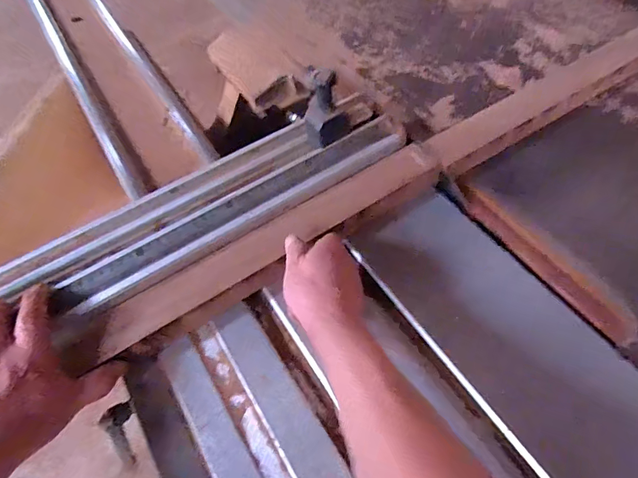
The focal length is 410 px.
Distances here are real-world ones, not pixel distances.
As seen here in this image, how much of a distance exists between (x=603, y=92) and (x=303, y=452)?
2.028 feet

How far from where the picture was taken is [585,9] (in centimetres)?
68.5

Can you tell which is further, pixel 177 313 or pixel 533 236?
pixel 533 236

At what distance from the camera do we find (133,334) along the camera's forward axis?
40.4 centimetres

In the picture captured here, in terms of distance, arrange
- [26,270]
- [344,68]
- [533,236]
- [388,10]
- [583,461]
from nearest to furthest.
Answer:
[583,461], [26,270], [533,236], [344,68], [388,10]

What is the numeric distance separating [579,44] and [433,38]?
9.24 inches

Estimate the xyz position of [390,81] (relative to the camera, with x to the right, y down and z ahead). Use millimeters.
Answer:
(114, -249, 637)

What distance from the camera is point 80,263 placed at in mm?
432

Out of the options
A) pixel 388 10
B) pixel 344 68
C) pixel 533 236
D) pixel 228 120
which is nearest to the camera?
pixel 533 236

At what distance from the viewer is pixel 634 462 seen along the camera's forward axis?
0.332 m

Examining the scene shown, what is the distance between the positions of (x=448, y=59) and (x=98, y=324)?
2.014ft

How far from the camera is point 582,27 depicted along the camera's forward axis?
660 mm

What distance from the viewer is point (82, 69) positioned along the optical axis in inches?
34.97

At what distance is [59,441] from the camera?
1141 millimetres

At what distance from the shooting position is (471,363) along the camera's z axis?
15.44 inches

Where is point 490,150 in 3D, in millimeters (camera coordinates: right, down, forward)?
(218, -112, 500)

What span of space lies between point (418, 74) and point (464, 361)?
17.77 inches

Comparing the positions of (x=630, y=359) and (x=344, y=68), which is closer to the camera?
(x=630, y=359)

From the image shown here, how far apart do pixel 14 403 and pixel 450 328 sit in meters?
0.383

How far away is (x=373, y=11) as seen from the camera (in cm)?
73.9

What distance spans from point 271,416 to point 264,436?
0.059 ft

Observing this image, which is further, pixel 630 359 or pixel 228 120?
pixel 228 120

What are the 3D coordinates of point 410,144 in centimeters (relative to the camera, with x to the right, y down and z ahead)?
(11.6, -11.9, 50.6)
